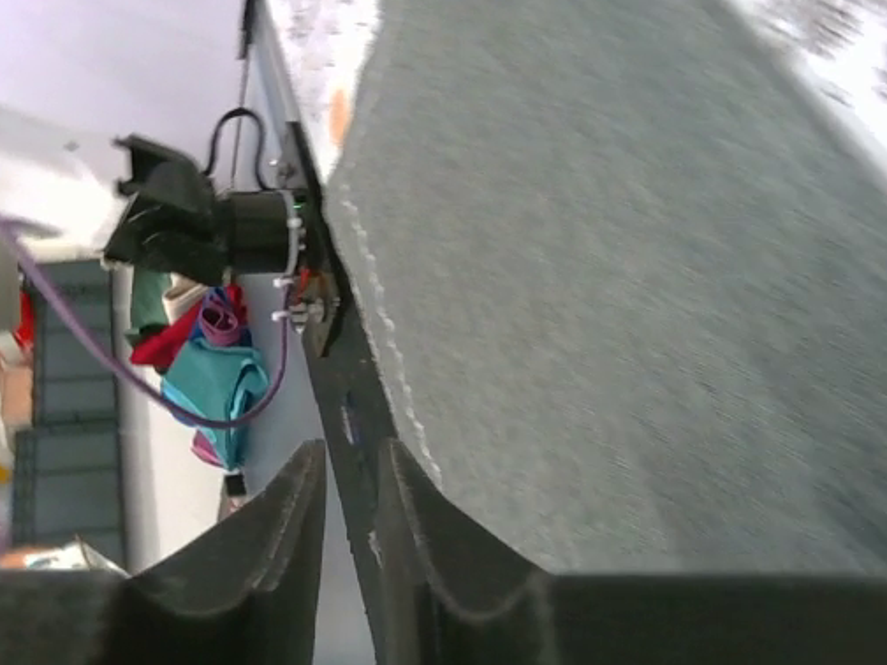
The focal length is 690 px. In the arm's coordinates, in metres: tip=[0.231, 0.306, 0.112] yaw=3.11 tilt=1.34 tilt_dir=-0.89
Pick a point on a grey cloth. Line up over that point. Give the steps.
Grey cloth: at (636, 282)
Spot straight below the gripper: (696, 432)
Error right in the picture: about -0.021 m
Error up in the picture: about 0.040 m
Picture right, in the arm's axes = (cos(yaw), sin(yaw)) = (cos(3.11), sin(3.11)) = (-1.000, 0.032)
Picture up, in the arm's axes = (-sin(yaw), cos(yaw)) = (-0.032, -1.000)
Move = error right * picture right + error up * picture up = -0.021 * (-1.000, 0.032) + 0.040 * (-0.032, -1.000) = (0.020, -0.041) m
Target = tip + move = (0.231, 0.306) + (0.020, -0.041) = (0.251, 0.265) m
Length of the move = sqrt(0.020^2 + (-0.041)^2) = 0.046 m
Lined up before the move (within 0.02 m)? 0.046 >= 0.02, so no
